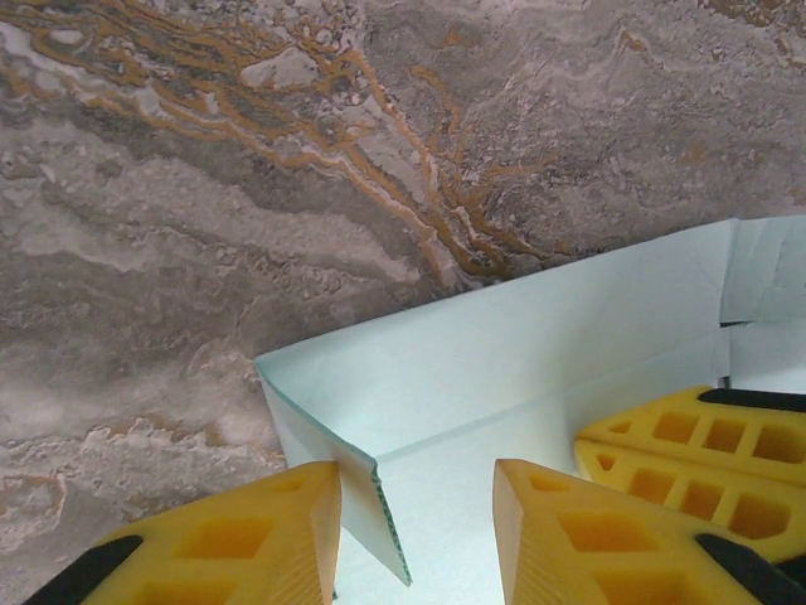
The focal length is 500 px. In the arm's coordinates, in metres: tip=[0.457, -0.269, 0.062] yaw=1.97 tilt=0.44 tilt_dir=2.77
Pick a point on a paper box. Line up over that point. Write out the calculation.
Paper box: at (418, 396)
Spot straight below the gripper: (369, 418)
Offset right in the image ≈ 0.014 m
Offset up in the image ≈ 0.005 m
Image right, in the arm's axes = (cos(yaw), sin(yaw)) = (cos(1.97), sin(1.97)) = (-0.389, 0.921)
Image up, in the arm's axes = (-sin(yaw), cos(yaw)) = (-0.921, -0.389)
Move = offset right · image right + offset up · image up = 0.014 · (-0.389, 0.921) + 0.005 · (-0.921, -0.389) = (-0.010, 0.011) m
New position = tip + move = (0.457, -0.269) + (-0.010, 0.011) = (0.447, -0.258) m
Length of the move = √((-0.010)² + 0.011²) = 0.015 m
Lined up before moving (within 0.02 m)? 0.015 < 0.02, so yes
